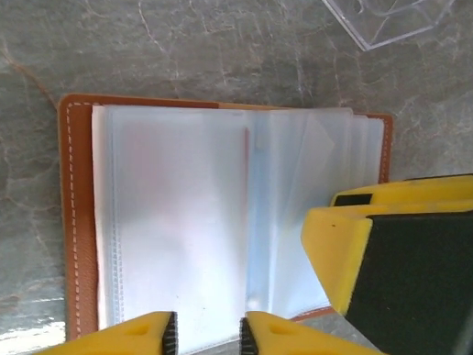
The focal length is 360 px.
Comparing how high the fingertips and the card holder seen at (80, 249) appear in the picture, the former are lower.
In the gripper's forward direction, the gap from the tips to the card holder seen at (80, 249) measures 3.5 centimetres.
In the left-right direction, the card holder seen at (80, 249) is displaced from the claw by 4.5 centimetres to the left.
